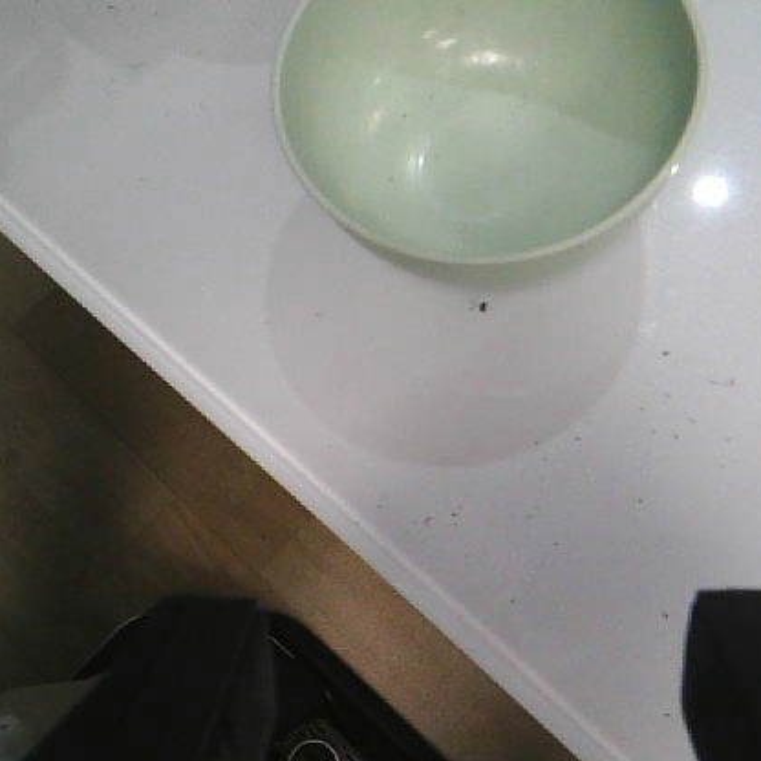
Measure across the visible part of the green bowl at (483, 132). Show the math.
True span ~ 12.3 cm
Edges: (280, 131), (685, 131)
Span in pixels = 685 - 280 = 405 px
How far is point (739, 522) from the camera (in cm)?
29.5
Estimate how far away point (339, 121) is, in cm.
31.1
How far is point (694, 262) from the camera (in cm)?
32.5
